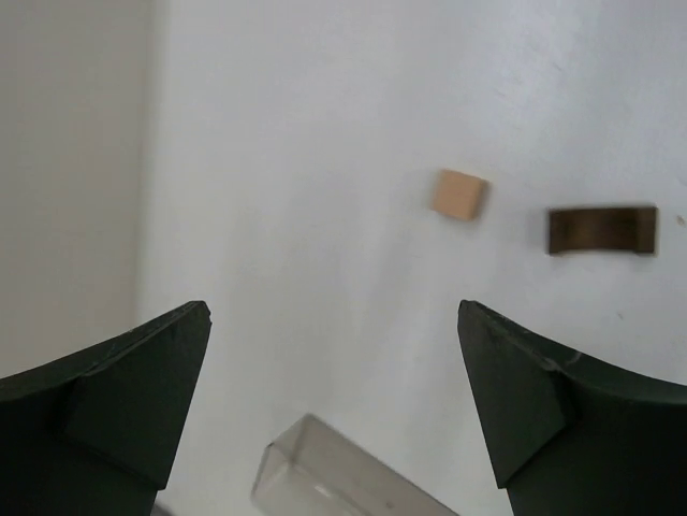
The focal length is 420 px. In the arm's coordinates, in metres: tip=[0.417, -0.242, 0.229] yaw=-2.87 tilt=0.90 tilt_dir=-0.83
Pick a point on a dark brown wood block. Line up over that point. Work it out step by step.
Dark brown wood block: pixel (626, 228)
Where the gripper would land: (470, 257)
Gap right in the image ~ 0.100 m
Gap up in the image ~ 0.025 m
Image right, in the arm's axes = (cos(yaw), sin(yaw)) = (cos(-2.87), sin(-2.87)) = (-0.963, -0.268)
Image up, in the arm's axes = (-sin(yaw), cos(yaw)) = (0.268, -0.963)
Move = gap right * image right + gap up * image up = 0.100 * (-0.963, -0.268) + 0.025 * (0.268, -0.963) = (-0.090, -0.051) m
New position = tip + move = (0.417, -0.242) + (-0.090, -0.051) = (0.327, -0.293) m
Length of the move = sqrt((-0.090)**2 + (-0.051)**2) = 0.103 m
Already lined up (within 0.02 m)? 0.103 >= 0.02, so no
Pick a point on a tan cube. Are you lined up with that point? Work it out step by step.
Tan cube: pixel (458, 190)
Where the gripper would land: (470, 257)
Gap right in the image ~ -0.002 m
Gap up in the image ~ 0.050 m
Image right, in the arm's axes = (cos(yaw), sin(yaw)) = (cos(-2.87), sin(-2.87)) = (-0.963, -0.268)
Image up, in the arm's axes = (-sin(yaw), cos(yaw)) = (0.268, -0.963)
Move = gap right * image right + gap up * image up = -0.002 * (-0.963, -0.268) + 0.050 * (0.268, -0.963) = (0.015, -0.048) m
New position = tip + move = (0.417, -0.242) + (0.015, -0.048) = (0.432, -0.290) m
Length of the move = sqrt(0.015**2 + (-0.048)**2) = 0.050 m
Lined up (within 0.02 m)? 0.050 >= 0.02, so no
